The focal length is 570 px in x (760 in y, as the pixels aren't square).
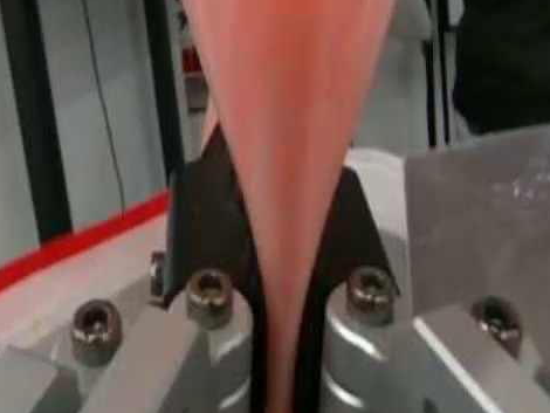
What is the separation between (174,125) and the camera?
1.339 metres

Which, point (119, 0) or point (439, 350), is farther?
point (119, 0)

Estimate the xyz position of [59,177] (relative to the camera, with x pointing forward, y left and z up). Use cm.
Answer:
(83.5, 33.1, 3.3)

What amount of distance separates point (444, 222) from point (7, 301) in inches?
7.28

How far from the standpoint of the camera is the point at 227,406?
9.2 cm

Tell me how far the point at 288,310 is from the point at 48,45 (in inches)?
35.96

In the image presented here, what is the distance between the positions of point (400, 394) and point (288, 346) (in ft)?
0.074

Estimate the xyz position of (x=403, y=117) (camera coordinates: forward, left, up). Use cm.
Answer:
(299.5, -64.5, 34.8)

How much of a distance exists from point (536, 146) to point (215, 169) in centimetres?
17.6

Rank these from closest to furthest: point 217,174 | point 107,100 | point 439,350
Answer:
point 439,350, point 217,174, point 107,100

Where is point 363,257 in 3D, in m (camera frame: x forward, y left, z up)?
(0.111, -0.016, -0.007)

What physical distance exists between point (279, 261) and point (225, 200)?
0.066ft

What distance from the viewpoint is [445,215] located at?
0.255 metres

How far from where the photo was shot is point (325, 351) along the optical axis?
0.099 m

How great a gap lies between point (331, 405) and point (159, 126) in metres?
1.266

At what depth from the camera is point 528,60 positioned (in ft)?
2.878

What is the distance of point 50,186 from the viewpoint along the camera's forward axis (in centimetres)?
81.9

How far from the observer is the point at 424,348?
8.4 centimetres

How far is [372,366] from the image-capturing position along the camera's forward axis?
9.4 centimetres

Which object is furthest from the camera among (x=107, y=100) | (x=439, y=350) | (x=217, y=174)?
(x=107, y=100)

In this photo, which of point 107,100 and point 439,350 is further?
point 107,100

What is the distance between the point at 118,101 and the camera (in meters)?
1.142
